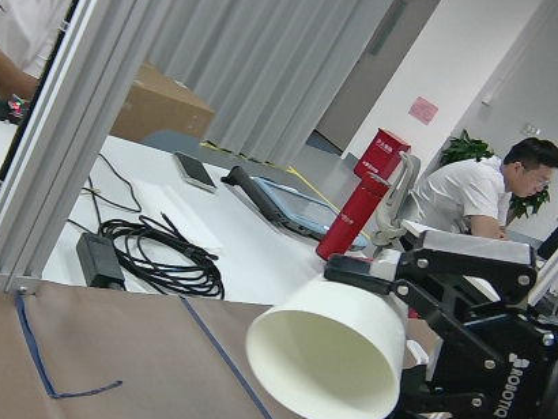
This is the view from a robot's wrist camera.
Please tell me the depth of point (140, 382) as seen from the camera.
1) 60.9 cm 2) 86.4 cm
1
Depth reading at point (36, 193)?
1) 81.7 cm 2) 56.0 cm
2
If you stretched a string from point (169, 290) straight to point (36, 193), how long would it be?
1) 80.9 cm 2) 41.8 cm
2
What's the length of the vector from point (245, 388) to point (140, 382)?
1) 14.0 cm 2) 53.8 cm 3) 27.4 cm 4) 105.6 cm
1
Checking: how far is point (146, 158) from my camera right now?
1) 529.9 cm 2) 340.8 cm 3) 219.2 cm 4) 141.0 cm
4
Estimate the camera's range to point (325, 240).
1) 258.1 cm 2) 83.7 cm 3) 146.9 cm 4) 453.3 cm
3
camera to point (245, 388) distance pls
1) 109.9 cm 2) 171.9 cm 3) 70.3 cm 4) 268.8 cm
3
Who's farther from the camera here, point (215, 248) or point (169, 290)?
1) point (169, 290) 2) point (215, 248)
2
